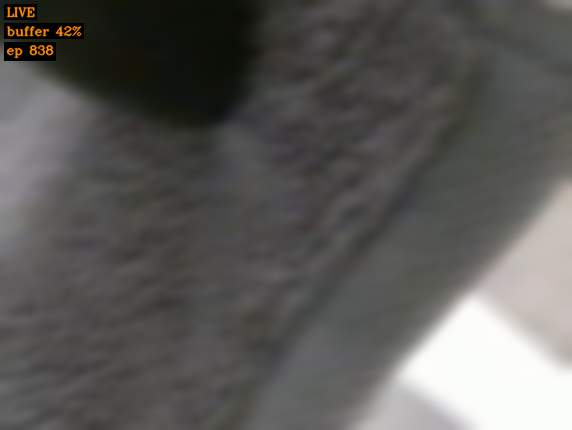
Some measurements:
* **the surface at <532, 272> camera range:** 25.7 inches
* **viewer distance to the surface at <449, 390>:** 20.5 inches
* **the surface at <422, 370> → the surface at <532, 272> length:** 6.9 inches
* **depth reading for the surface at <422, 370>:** 20.8 inches
